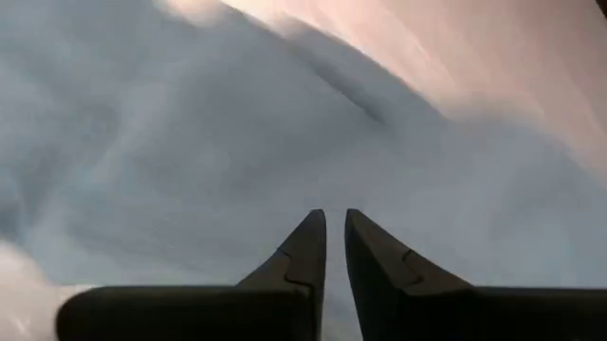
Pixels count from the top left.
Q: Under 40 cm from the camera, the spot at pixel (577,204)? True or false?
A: true
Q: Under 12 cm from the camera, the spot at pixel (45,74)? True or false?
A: false
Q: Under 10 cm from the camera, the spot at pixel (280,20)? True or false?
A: false
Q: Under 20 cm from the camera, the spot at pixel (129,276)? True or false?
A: false
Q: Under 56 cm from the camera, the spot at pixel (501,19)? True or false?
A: true
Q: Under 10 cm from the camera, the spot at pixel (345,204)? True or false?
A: false
